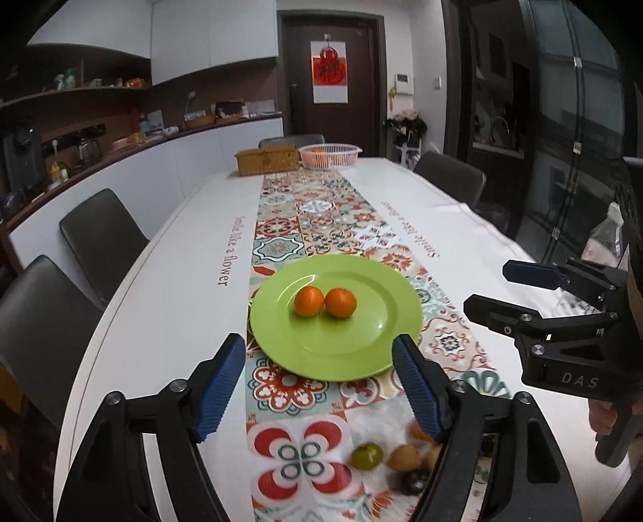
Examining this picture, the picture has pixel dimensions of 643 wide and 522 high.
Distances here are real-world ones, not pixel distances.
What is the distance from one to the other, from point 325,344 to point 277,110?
6.875 feet

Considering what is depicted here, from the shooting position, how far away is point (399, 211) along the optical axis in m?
0.587

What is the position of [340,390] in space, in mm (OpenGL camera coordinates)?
(22, -122, -234)

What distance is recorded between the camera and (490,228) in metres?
0.509

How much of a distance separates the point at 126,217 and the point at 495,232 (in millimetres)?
1343

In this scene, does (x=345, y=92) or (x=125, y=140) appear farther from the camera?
(x=345, y=92)

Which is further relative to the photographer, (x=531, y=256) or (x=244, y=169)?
(x=531, y=256)

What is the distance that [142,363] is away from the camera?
10.00 inches

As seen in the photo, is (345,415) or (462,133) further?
(462,133)

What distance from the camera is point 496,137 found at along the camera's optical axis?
1.976 meters

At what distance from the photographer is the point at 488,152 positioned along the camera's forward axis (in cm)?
163.2

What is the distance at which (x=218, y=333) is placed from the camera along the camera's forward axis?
0.301m

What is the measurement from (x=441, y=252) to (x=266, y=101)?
1.962 meters

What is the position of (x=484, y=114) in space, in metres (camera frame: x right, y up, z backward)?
(1.815, 1.743, -1.834)

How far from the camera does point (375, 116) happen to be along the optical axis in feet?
6.615

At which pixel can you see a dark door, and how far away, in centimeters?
(329, 76), 176.7 centimeters

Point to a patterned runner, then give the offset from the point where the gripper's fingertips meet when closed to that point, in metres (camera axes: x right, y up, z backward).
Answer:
(321, 225), offset (0.007, 0.137, -0.400)

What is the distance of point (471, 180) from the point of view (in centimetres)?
61.6

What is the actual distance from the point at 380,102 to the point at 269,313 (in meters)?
2.329

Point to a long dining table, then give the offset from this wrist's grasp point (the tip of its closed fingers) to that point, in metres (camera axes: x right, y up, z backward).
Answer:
[168, 281], offset (-0.275, 0.018, -0.265)
